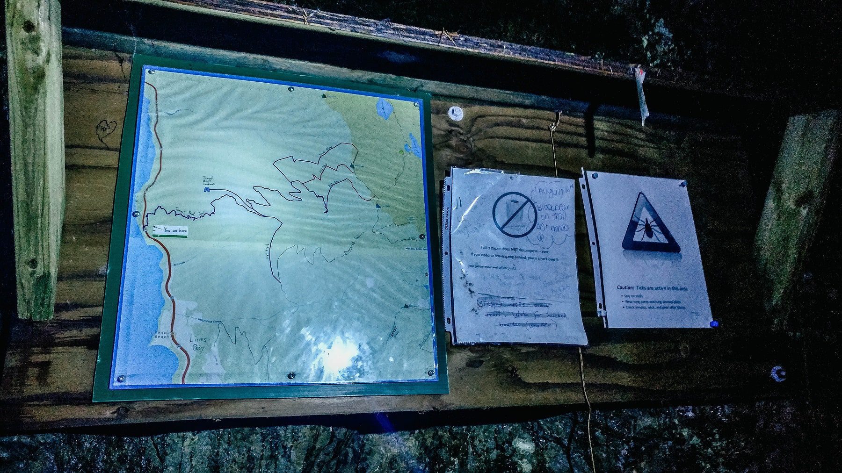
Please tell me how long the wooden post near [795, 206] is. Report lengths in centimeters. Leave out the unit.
41.6
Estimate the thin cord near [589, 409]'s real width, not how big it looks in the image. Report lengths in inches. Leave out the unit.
0.1
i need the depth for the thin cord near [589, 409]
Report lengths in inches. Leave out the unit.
32.6
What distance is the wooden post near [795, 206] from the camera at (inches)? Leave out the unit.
38.5
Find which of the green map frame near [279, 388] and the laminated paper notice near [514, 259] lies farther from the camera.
laminated paper notice
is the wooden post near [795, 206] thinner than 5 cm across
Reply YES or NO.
NO
